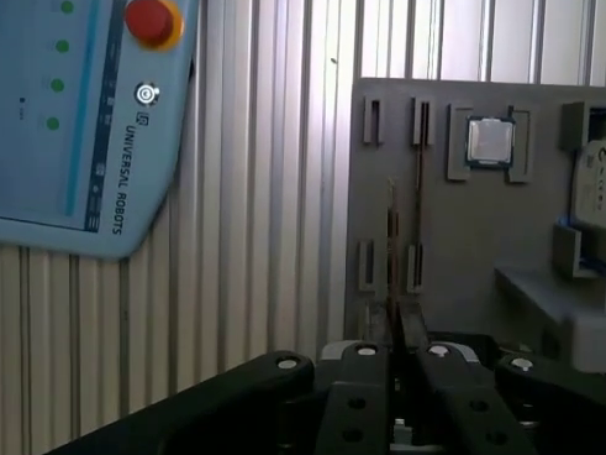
(1) Tell me how far into the scene the grey parts tray sits, measured from the camera.
Solution: About 14.9 inches from the camera.
(2) How much distance separates the camera from the small square silver chip?
Solution: About 14.3 inches from the camera.
(3) How wide does the hand have to open to take the small square silver chip?
Solution: About 1.3 inches.
